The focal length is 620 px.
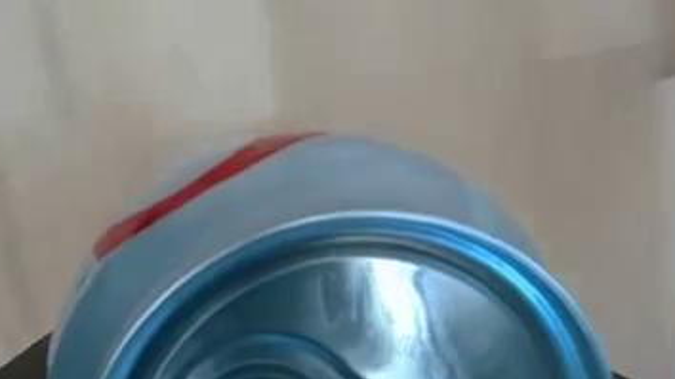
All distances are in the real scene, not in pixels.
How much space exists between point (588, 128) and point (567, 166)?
14 millimetres

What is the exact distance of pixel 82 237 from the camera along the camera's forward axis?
0.609 ft

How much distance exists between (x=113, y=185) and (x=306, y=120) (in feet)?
0.210

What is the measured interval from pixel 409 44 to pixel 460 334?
0.152m

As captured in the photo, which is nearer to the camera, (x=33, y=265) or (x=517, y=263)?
(x=517, y=263)

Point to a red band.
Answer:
(201, 189)

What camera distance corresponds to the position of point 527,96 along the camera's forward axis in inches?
8.72

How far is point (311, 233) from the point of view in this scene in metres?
0.066

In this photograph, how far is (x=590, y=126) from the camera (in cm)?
22.9

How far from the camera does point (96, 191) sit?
0.610ft

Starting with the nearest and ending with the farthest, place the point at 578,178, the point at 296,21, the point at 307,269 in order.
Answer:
1. the point at 307,269
2. the point at 296,21
3. the point at 578,178

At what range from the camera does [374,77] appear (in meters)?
0.207

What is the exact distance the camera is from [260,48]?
0.647 ft

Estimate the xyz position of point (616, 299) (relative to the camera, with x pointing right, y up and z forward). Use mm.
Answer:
(99, -40, 237)

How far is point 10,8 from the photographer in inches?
6.96

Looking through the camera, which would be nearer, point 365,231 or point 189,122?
point 365,231

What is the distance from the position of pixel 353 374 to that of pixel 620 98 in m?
0.194

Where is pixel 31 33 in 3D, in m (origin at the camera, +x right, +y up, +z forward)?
(-0.091, 0.047, 0.179)
